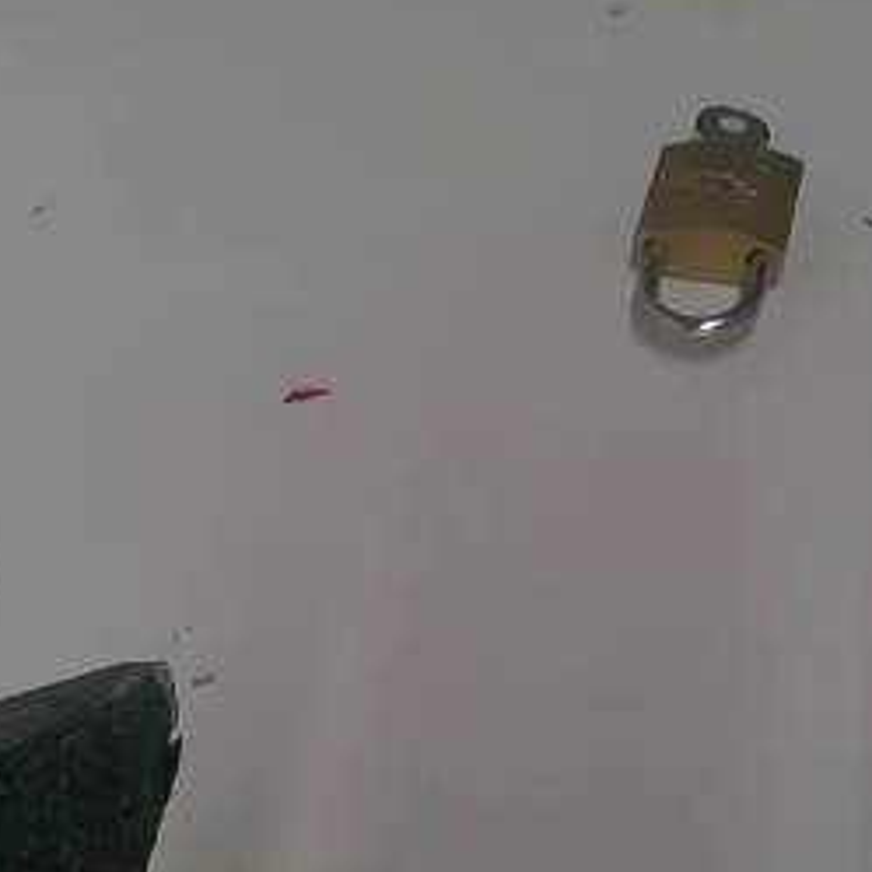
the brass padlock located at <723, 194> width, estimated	2.2 cm
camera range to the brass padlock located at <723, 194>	20.1 cm
